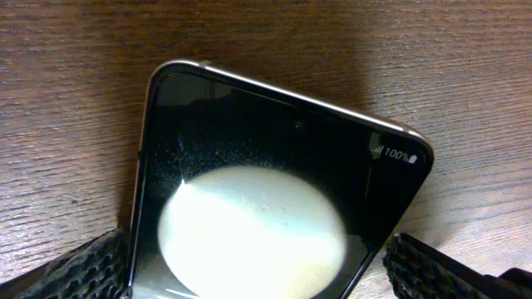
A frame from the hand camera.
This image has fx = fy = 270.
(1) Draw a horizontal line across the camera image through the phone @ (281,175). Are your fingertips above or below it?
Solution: below
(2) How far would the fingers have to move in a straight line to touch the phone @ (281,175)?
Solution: 3.3 cm
